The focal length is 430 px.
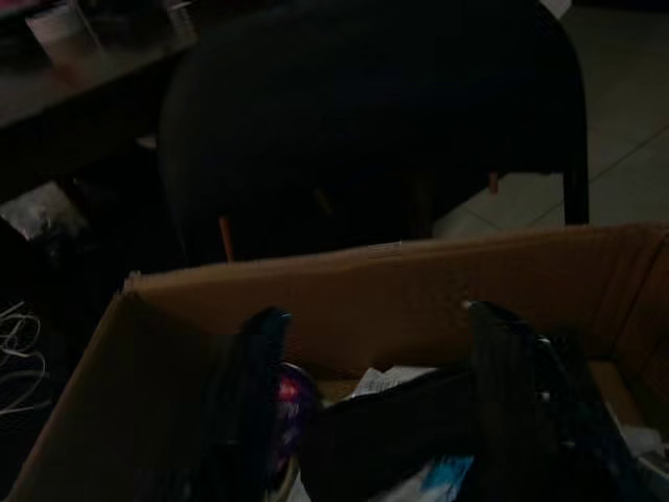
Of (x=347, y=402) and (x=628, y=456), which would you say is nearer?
(x=628, y=456)

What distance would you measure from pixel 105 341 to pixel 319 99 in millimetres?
285

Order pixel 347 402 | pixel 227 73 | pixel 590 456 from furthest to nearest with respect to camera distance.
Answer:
pixel 227 73 → pixel 347 402 → pixel 590 456

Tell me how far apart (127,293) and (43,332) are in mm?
1114

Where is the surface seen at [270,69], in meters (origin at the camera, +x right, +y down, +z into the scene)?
(-0.068, -0.181, 0.406)

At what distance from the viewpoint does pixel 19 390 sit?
3.449 feet

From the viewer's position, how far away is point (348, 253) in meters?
0.26

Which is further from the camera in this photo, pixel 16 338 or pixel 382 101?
pixel 16 338

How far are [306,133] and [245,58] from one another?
0.300 ft

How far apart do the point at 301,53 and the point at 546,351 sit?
0.39 meters

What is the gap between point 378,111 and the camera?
0.42m

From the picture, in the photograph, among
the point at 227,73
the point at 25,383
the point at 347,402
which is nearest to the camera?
the point at 347,402

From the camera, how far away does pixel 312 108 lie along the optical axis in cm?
41.9

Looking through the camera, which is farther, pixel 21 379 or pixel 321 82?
pixel 21 379

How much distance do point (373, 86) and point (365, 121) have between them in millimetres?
35

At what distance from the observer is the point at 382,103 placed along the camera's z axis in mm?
420

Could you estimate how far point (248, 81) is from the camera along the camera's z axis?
0.41 meters

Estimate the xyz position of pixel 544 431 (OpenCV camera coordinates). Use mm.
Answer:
(34, 29, 72)

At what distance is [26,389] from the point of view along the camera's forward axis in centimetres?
105.8

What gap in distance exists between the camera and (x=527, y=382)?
7.8cm

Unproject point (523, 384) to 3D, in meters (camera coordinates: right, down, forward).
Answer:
(0.034, 0.024, 0.079)

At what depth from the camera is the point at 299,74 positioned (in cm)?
40.8

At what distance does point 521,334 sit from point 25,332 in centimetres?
145.5
